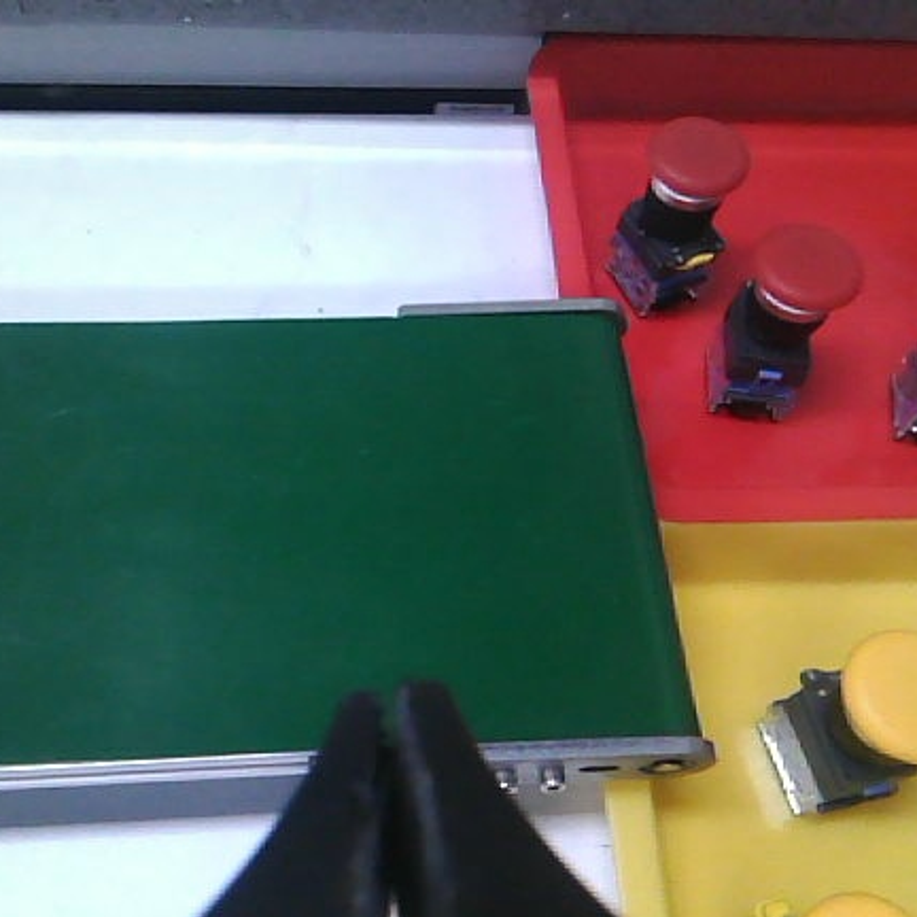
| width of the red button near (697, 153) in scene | 3.6 cm |
